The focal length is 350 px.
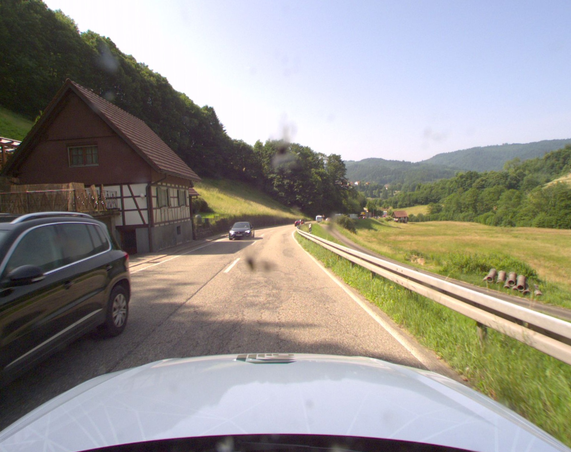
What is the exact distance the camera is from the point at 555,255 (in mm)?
65878

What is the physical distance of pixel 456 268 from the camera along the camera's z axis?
43.8m

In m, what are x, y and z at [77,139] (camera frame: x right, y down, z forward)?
(-10.06, -4.08, 16.17)

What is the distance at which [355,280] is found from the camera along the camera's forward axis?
27.3 ft

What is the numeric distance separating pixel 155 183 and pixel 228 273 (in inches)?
376

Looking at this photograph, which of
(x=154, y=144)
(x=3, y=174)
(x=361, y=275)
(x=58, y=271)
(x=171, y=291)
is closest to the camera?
(x=58, y=271)

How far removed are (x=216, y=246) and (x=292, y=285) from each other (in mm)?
13402

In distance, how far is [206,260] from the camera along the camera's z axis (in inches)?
533

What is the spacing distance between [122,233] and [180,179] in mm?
17834

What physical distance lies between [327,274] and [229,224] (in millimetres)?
37098

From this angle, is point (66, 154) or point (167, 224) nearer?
point (66, 154)

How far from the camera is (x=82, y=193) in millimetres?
13937

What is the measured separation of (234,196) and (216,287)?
72.0 meters

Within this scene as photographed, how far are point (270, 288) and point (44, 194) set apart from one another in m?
11.0

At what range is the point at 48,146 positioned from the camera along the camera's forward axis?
16693 mm

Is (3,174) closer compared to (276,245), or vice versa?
(3,174)

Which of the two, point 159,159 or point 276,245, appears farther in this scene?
point 276,245

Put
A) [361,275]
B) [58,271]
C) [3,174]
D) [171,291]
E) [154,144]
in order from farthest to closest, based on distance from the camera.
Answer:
[154,144]
[3,174]
[361,275]
[171,291]
[58,271]

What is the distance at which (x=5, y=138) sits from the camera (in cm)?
1751

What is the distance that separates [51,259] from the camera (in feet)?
12.3

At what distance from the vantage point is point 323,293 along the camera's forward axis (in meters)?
7.49

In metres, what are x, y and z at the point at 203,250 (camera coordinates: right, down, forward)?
(-4.40, 1.26, 18.38)

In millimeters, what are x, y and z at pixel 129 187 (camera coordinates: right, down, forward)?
(-7875, -1910, 17067)
